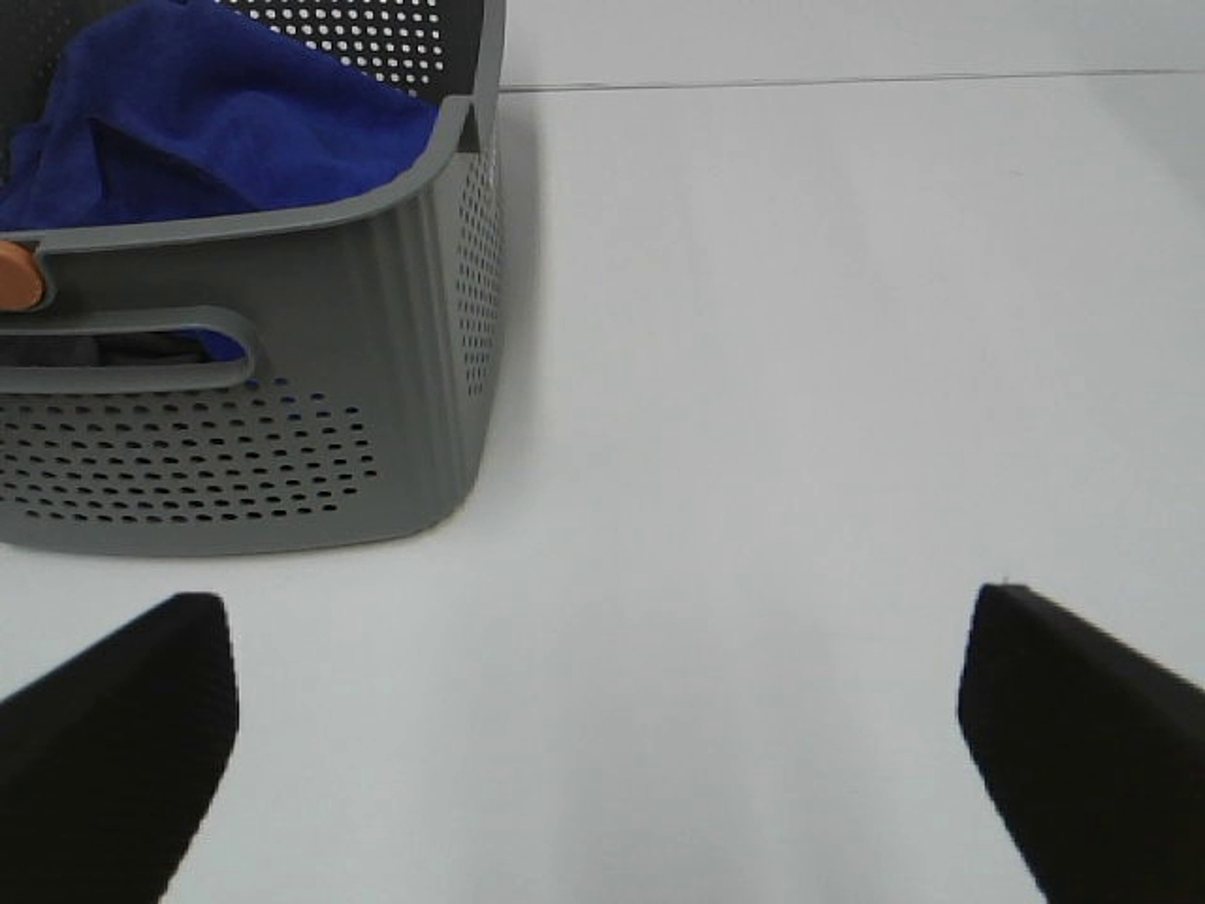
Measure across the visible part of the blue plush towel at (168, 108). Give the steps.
Real size ≈ 18.7 cm
Endpoints: (43, 118), (400, 92)
Size in pixels = √((400 − 43)² + (118 − 92)²) = 358 px
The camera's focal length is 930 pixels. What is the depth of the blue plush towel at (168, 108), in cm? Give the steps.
Depth = focal length × real size / size in pixels = 930 × 18.7 / 358 = 48.6 cm
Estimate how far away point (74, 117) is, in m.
0.433
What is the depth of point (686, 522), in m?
0.433
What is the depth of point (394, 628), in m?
0.395
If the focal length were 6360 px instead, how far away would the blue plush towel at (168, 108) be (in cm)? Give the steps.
Depth = focal length × real size / size in pixels = 6360 × 18.7 / 358 = 332.2 cm
